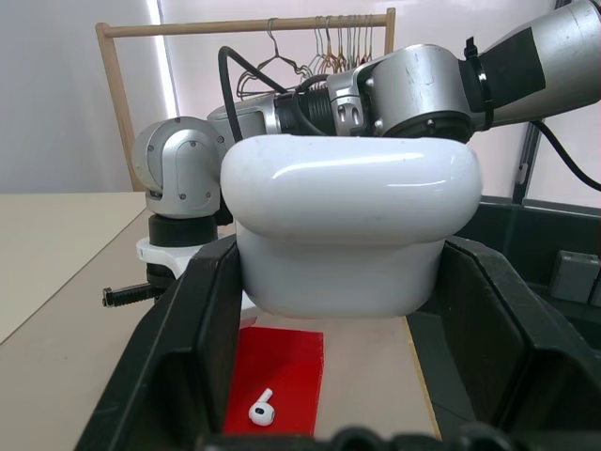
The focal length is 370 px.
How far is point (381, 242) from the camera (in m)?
0.079
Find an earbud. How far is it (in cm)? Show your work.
Position in the image: (261, 413)
Edge pixels: (256, 401), (273, 416)
Size in pixels = sqrt((273 - 256)^2 + (416 - 401)^2) = 23 px
Actual size ≈ 1.5 cm
Distance from the camera = focal length * actual size / size in pixels = 370 * 1.5 / 23 = 24.1 cm
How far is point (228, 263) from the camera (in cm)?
8.4
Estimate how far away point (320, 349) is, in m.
0.299
